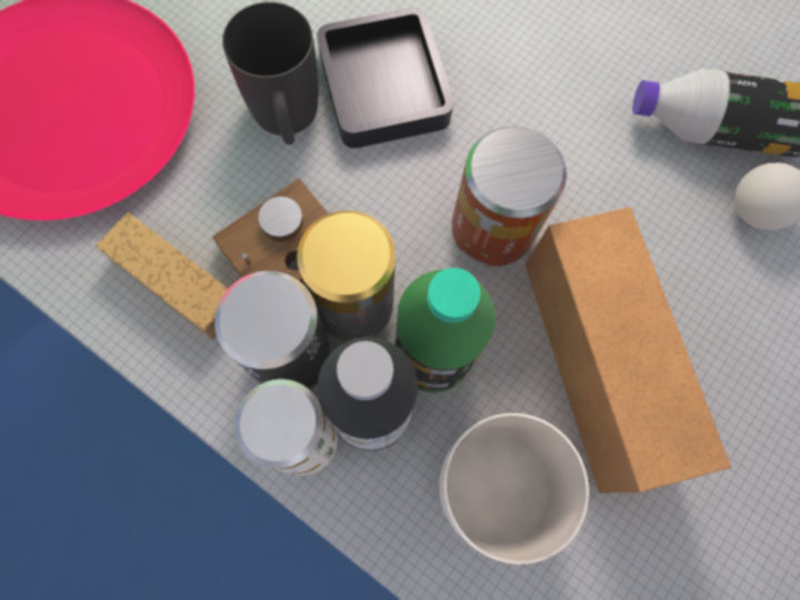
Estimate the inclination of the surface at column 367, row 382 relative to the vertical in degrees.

90

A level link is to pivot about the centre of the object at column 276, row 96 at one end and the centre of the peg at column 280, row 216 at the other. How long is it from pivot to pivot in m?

0.127

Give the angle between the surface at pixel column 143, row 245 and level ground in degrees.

0

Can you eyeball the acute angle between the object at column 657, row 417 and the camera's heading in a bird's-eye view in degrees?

18

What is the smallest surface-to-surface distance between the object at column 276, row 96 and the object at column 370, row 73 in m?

0.009

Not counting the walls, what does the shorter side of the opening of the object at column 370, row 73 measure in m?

0.090

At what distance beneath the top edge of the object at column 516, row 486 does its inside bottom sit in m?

0.084

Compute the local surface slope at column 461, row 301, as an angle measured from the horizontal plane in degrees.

0

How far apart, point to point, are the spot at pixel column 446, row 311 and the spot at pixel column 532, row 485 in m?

0.204

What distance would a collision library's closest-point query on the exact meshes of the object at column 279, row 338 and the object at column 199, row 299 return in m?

0.026

